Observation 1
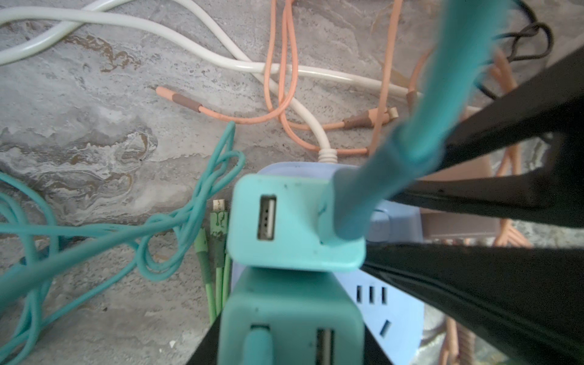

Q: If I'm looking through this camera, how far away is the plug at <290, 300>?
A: 5.7 cm
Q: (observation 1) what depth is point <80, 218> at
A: 13.1 cm
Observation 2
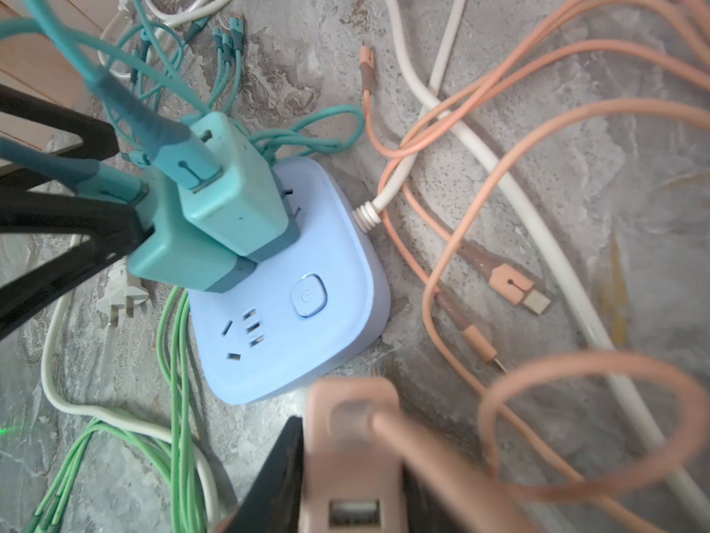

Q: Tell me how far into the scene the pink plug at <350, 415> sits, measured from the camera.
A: 8.2 cm
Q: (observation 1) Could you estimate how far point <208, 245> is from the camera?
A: 13.2 cm
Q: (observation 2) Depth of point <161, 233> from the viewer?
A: 10.4 cm
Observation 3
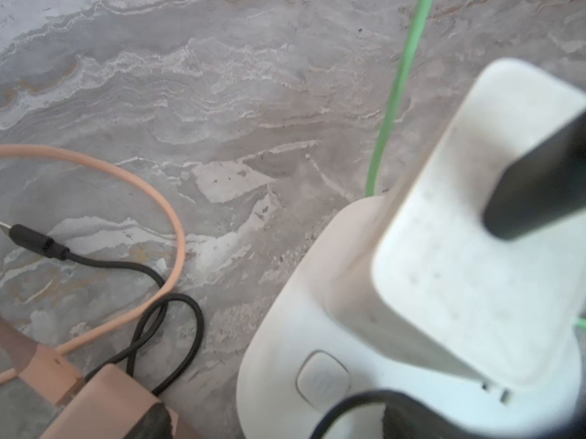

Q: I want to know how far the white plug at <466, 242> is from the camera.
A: 5.5 cm
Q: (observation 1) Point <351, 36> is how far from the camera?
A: 15.4 cm
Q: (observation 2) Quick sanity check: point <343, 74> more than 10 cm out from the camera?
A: Yes
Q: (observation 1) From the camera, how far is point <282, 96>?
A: 13.9 cm
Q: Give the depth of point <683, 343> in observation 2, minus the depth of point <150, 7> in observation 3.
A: -6.7 cm
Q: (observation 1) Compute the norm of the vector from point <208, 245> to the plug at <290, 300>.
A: 9.1 cm
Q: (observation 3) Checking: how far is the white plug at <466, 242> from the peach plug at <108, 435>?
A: 10.5 cm
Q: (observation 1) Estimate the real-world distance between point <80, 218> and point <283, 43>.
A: 17.6 cm
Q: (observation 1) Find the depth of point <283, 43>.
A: 15.0 cm
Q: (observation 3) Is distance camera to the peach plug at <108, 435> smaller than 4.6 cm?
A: No
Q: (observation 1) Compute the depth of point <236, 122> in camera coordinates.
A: 14.1 cm
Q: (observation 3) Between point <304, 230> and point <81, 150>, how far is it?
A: 11.2 cm
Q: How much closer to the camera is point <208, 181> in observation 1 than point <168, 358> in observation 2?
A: 6.8 cm
